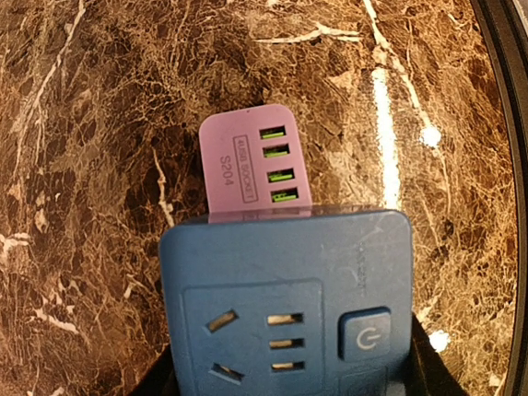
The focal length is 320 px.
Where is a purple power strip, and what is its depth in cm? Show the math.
Location: (251, 147)
Endpoints: (204, 167), (301, 153)
Span in pixels = √((301 - 204)² + (167 - 153)²) = 98 px
True span ≈ 4.8 cm
Depth = focal length · true span / span in pixels = 320 · 4.8 / 98 = 15.7 cm
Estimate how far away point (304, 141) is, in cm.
18.3
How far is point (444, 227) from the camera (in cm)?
17.1
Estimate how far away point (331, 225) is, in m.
0.066
